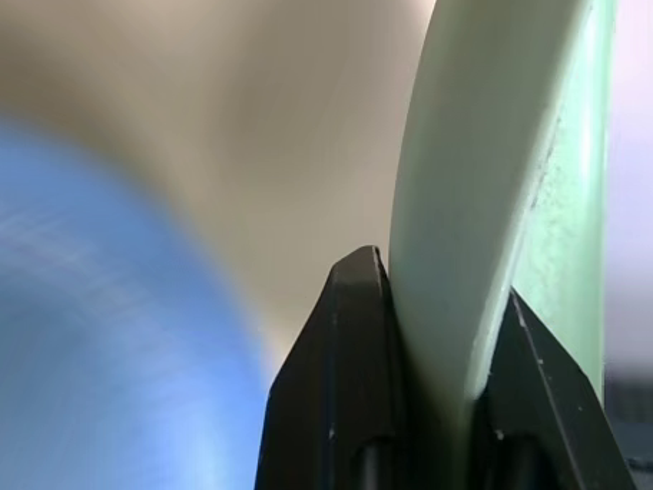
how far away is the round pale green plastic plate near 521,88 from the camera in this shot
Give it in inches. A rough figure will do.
2 in.

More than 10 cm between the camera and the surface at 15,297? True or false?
True.

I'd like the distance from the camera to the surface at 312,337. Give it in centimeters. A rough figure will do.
7 cm.

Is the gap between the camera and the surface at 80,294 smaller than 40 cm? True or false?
True.

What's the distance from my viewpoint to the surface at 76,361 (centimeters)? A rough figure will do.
16 cm.

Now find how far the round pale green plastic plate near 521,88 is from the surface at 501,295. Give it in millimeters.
22 mm.

